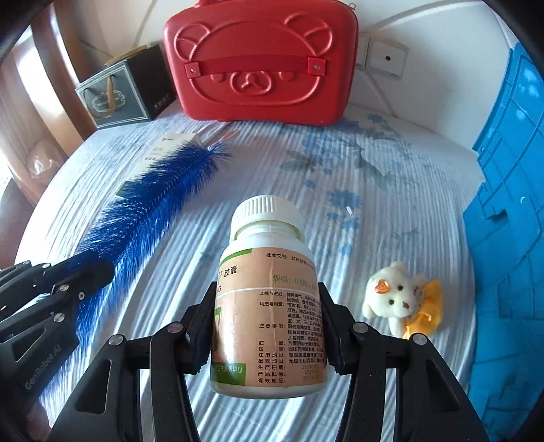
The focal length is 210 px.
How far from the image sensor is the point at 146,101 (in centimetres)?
35.1

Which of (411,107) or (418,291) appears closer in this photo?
(418,291)

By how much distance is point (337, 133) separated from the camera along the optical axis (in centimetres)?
32.3

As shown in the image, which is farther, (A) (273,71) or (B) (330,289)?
(A) (273,71)

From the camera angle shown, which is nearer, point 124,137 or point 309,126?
point 309,126

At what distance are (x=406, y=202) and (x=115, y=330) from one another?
42.3 centimetres

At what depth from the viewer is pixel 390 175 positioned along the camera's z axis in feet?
0.89

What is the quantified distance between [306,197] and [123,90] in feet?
1.55

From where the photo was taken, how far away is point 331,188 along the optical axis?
0.868 ft

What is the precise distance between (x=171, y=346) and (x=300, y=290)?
5.5 cm

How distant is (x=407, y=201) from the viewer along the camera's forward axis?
24.9cm

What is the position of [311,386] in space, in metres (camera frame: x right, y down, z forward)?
(0.016, 0.057, 0.061)

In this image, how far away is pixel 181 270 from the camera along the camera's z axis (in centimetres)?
22.2

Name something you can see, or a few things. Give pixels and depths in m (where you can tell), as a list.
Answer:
- small plush bear (397, 299): 0.156 m
- blue plastic crate (510, 221)
- white-capped pill bottle (269, 306): 0.075 m

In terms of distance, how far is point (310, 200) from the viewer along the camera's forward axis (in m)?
0.26

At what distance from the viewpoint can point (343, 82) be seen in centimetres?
22.8

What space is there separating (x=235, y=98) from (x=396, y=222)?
29.8 cm

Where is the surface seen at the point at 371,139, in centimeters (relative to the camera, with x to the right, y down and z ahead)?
(18.5, -16.6, 31.6)
